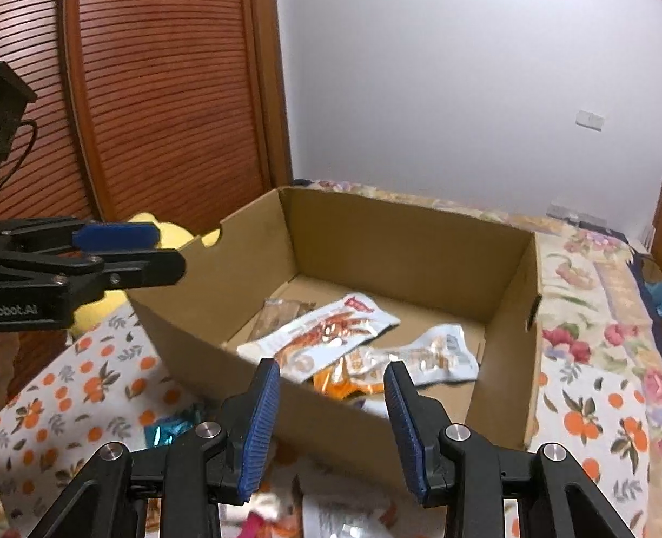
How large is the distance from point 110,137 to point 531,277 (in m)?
0.92

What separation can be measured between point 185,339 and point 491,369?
9.46 inches

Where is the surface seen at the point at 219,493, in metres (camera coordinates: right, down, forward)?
(-0.027, 0.053, 0.062)

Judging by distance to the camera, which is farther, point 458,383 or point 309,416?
point 458,383

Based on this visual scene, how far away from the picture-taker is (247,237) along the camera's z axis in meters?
0.36

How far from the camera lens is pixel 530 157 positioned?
1608 millimetres

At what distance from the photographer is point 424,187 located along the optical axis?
203.8 centimetres

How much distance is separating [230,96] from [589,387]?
4.024 feet

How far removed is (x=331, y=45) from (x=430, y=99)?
2.351 ft

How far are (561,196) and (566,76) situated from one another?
0.73 m

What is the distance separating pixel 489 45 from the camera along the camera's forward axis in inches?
53.94

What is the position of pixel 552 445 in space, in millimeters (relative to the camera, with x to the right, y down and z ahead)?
(56, 44, 62)

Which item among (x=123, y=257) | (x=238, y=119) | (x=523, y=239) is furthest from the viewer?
(x=238, y=119)

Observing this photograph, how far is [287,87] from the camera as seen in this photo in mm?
2070

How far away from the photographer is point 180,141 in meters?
0.90

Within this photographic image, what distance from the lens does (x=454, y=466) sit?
6.6cm

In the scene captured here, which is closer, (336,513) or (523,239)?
(336,513)

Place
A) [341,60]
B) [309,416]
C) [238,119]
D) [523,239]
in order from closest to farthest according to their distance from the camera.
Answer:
[309,416] → [523,239] → [238,119] → [341,60]

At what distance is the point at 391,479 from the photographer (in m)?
0.18

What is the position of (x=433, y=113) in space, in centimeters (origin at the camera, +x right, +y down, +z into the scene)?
(60.2, -92.2, 175.3)

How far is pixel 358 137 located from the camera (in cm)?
205.9

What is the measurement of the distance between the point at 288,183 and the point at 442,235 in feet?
6.68

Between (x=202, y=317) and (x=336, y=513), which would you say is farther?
(x=202, y=317)
